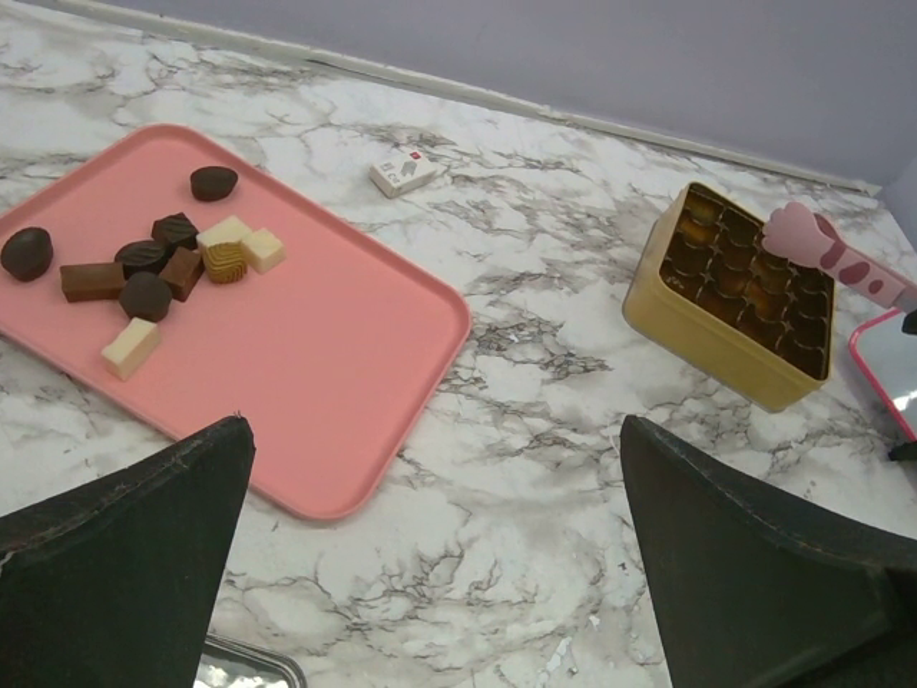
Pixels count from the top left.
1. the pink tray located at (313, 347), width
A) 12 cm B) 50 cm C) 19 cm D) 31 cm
D
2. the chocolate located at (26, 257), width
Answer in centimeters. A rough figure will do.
3 cm.
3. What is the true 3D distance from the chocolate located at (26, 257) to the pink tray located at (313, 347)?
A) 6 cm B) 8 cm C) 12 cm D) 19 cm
D
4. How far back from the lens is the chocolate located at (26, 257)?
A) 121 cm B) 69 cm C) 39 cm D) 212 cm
C
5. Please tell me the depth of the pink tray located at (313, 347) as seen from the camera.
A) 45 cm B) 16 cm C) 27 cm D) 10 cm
A
